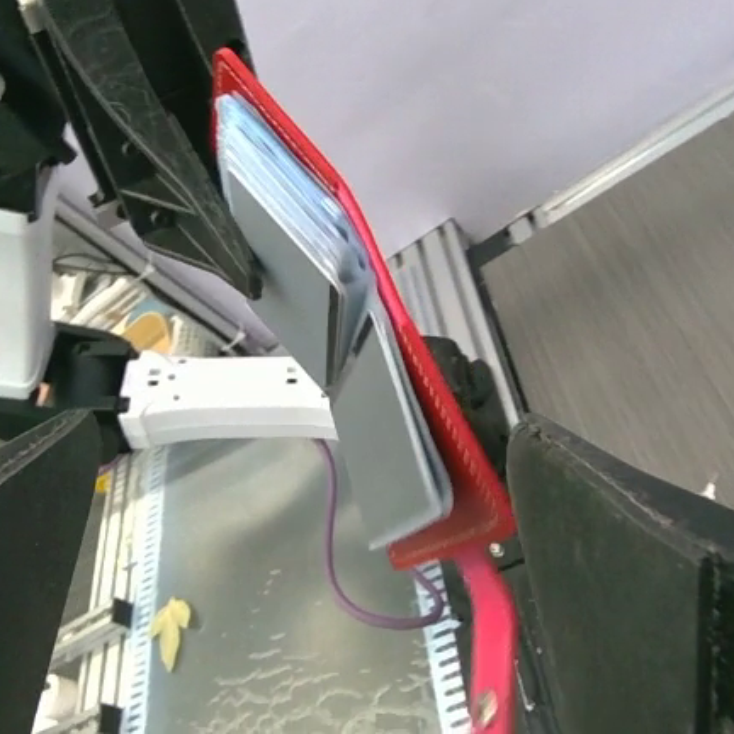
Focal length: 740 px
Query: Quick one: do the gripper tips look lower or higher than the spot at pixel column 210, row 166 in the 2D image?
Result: In the 2D image, the gripper tips appear lower than the spot at pixel column 210, row 166.
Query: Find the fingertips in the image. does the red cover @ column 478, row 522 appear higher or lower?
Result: In the image, the red cover @ column 478, row 522 appears lower than the fingertips.
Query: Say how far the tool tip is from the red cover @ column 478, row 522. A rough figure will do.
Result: Close to 66 millimetres.
